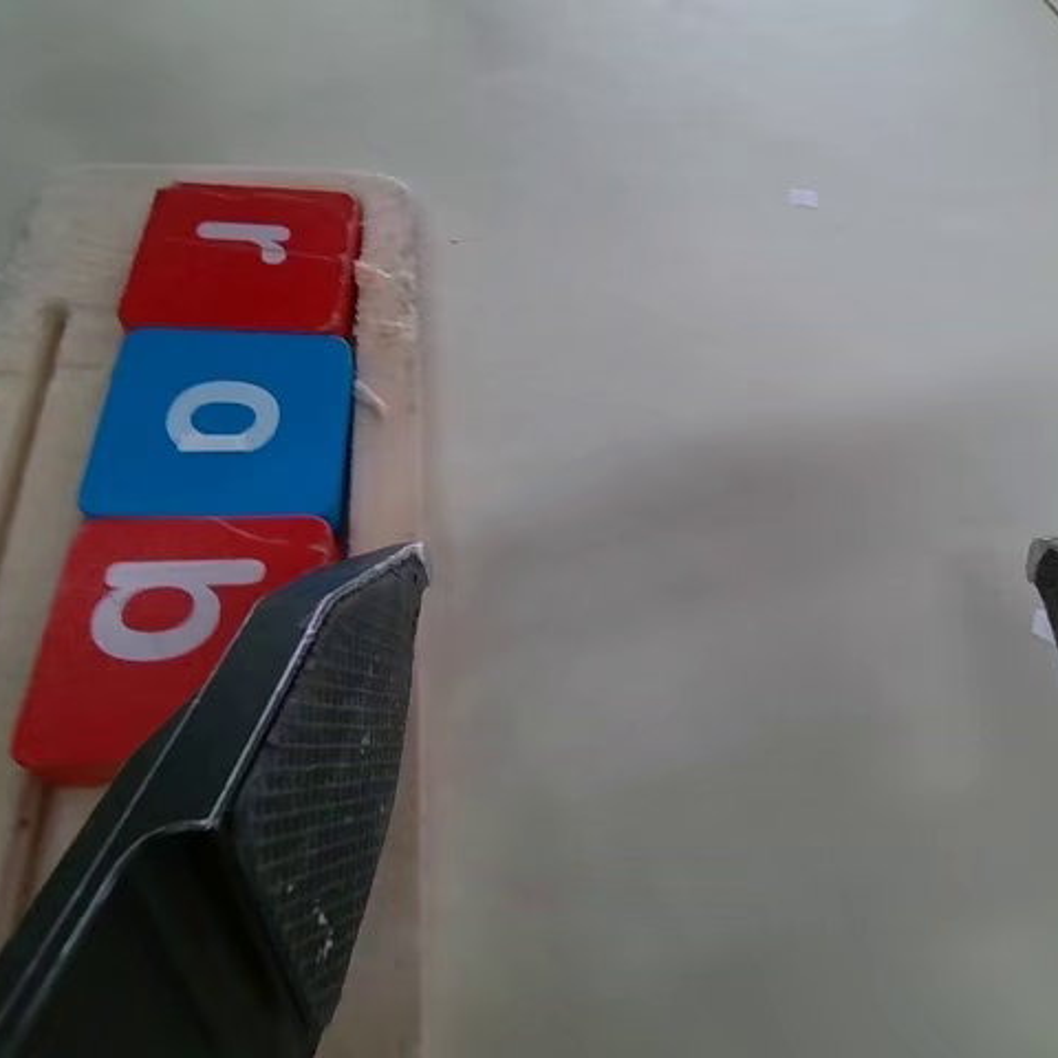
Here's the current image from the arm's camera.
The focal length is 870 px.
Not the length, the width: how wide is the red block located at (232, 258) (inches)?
Around 1.2 in
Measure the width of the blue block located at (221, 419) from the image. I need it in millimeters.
Around 31 mm
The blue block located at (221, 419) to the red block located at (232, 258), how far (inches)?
Around 1.2 in
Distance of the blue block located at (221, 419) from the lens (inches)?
Around 4.5 in
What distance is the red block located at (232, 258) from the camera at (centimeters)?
Around 13.0 cm
